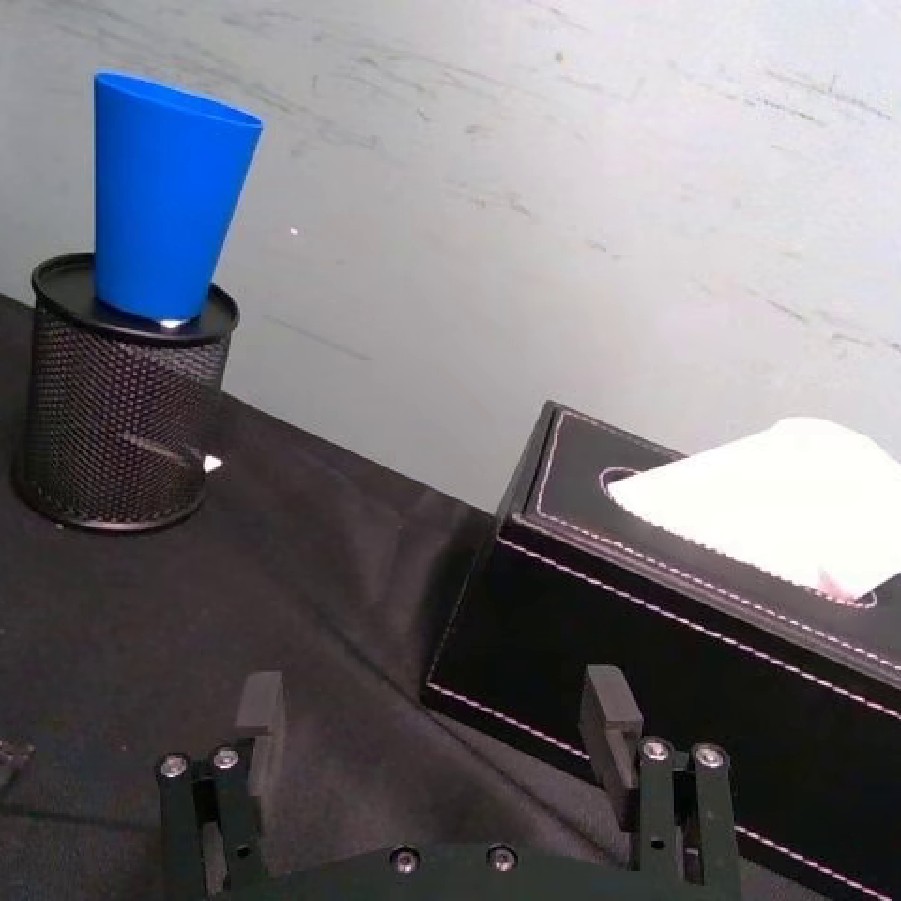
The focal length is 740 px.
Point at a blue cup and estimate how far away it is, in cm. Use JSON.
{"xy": [175, 149], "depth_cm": 26.0}
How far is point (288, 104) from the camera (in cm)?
65.6
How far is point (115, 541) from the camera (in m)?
0.32
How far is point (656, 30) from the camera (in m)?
0.54
